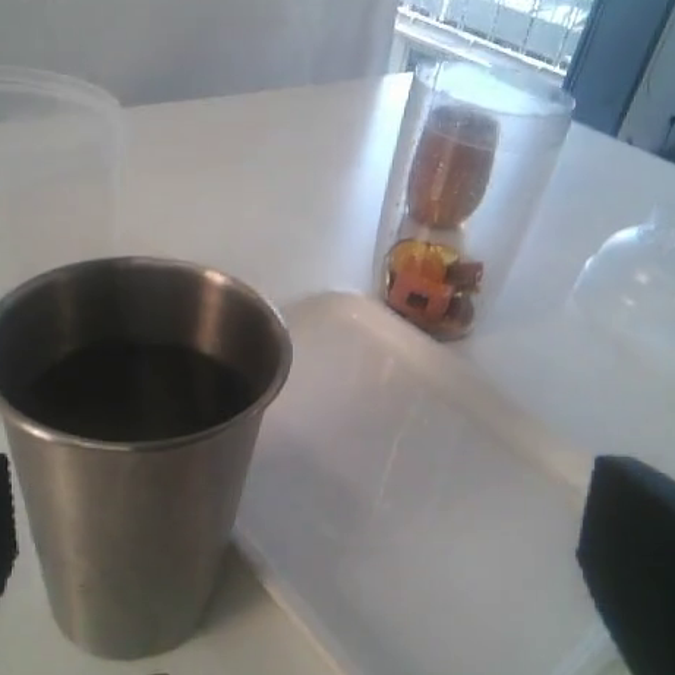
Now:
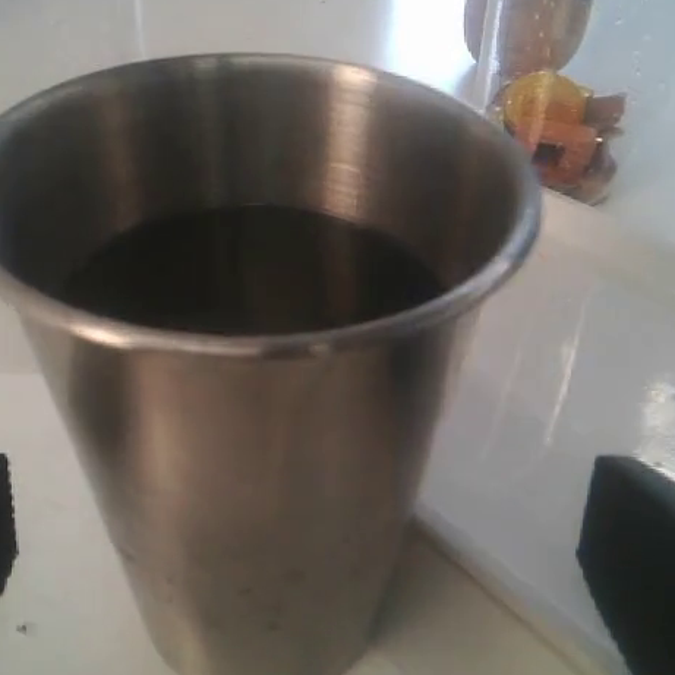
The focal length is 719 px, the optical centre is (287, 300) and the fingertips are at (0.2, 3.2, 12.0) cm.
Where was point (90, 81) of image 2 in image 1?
[53, 274]
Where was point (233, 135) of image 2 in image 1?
[138, 301]
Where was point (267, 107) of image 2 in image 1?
[159, 288]
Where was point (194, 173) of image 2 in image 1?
[113, 321]
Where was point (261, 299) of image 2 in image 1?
[148, 402]
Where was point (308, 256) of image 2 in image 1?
[184, 375]
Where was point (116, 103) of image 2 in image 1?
[67, 285]
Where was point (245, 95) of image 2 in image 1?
[144, 282]
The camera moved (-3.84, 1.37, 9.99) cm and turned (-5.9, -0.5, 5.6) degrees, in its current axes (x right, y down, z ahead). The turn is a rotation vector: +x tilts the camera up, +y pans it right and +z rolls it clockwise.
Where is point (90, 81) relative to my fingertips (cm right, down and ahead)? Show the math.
Same point in image 1: (53, 274)
Lens distortion: small
Corrected for the turn = (53, 274) rotated by (5.9, 0.5, -5.6) degrees = (53, 223)
Parallax in y = 223 − 81 = 142 px
Pixels from centre = 223 − 300 = -77 px
Depth = (focal length × move down − pixels from centre × move ahead) / parallax = (719 × 1.37 − (-77) × 9.99) / 142 = (985.03 − (-769.23)) / 142 = 1754.26 / 142 = 12.4 cm
Right of the camera = (x − centre x) × depth / focal length = (90 − 287) × 12.4 / 719 = -3.4 cm
Down from the camera = (y − centre y) × depth / focal length = (81 − 300) × 12.4 / 719 = -3.8 cm
Offset = (right, down, depth) − fingertips = (-3.4, -3.8, 12.4) − (0.2, 3.2, 12.0) = (-3.6, -7.0, 0.4) cm
Is that point where the fingertips would close? no
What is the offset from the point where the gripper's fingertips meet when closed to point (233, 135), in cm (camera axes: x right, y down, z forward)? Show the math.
Same point in image 1: (138, 301)
Lens distortion: small
Corrected for the turn = (138, 301) rotated by (5.9, 0.5, -5.6) degrees = (141, 241)
Parallax in y = 241 − 135 = 106 px
Pixels from centre = 241 − 300 = -59 px
Depth = (focal length × move down − pixels from centre × move ahead) / parallax = (719 × 1.37 − (-59) × 9.99) / 106 = (985.03 − (-589.41)) / 106 = 1574.44 / 106 = 14.9 cm
Right of the camera = (x − centre x) × depth / focal length = (233 − 287) × 14.9 / 719 = -1.1 cm
Down from the camera = (y − centre y) × depth / focal length = (135 − 300) × 14.9 / 719 = -3.4 cm
Offset = (right, down, depth) − fingertips = (-1.1, -3.4, 14.9) − (0.2, 3.2, 12.0) = (-1.3, -6.6, 2.9) cm
Is that point where the fingertips would close? no
